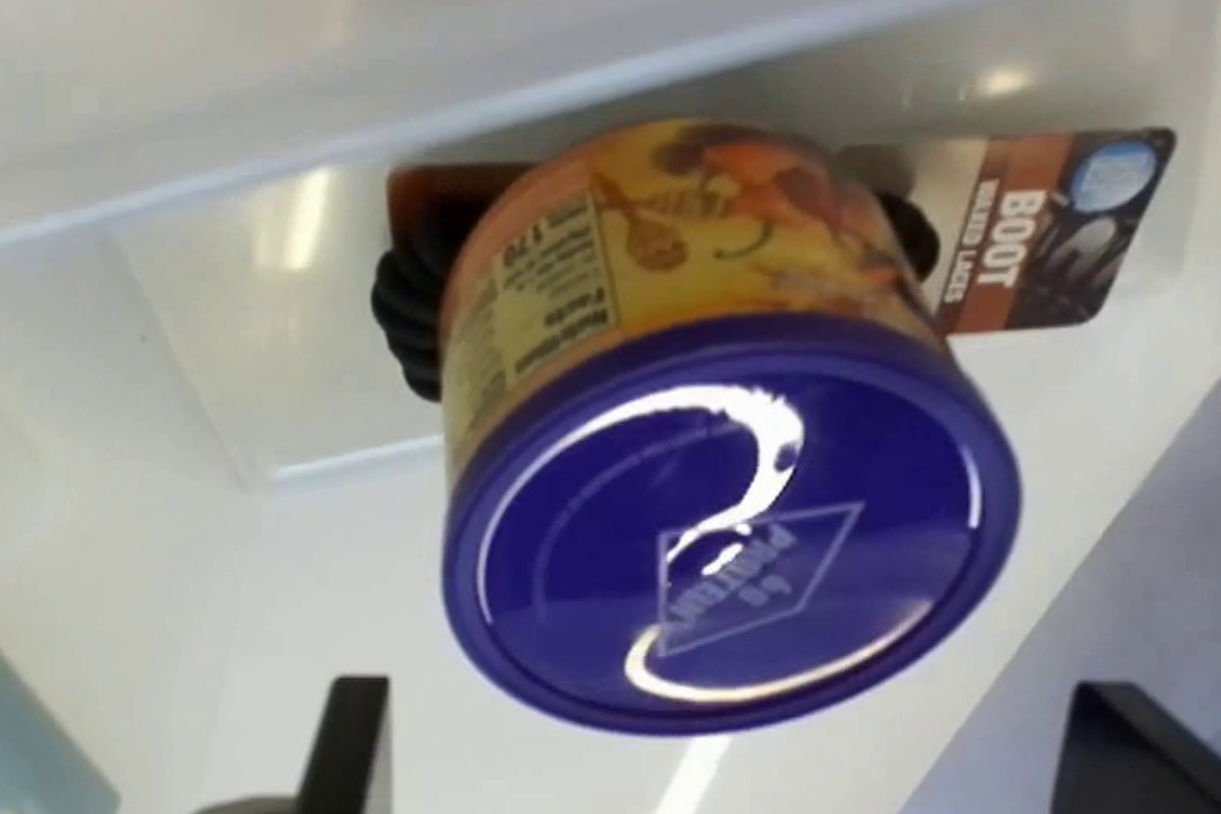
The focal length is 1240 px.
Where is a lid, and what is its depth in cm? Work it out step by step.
Pixel: (738, 501)
Edge pixels: (444, 585), (1013, 463)
Size in the image = sqrt((1013 - 444)**2 + (585 - 463)**2) = 582 px
Real size ~ 8.1 cm
Depth = focal length * real size / size in the image = 1240 * 8.1 / 582 = 17.3 cm
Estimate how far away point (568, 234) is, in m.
0.184
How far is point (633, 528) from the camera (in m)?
0.176
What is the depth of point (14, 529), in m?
0.296
